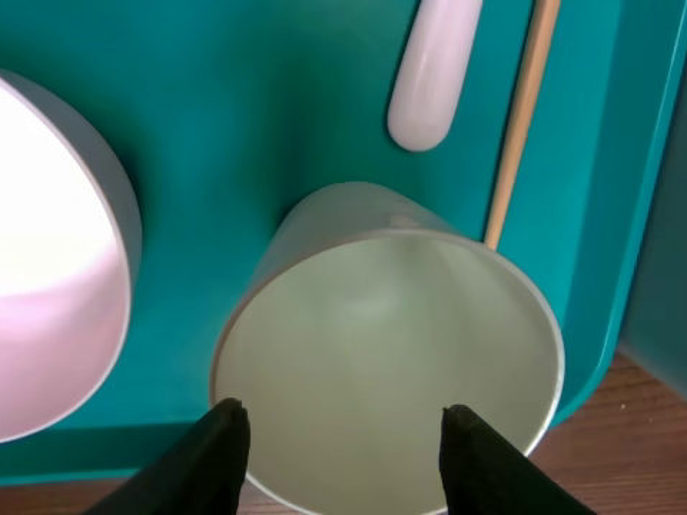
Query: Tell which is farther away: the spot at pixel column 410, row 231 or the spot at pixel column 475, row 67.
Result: The farther one is the spot at pixel column 475, row 67.
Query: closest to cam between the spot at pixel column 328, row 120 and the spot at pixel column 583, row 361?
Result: the spot at pixel column 328, row 120
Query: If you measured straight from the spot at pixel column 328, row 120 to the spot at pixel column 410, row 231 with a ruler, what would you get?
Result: About 8.6 centimetres apart.
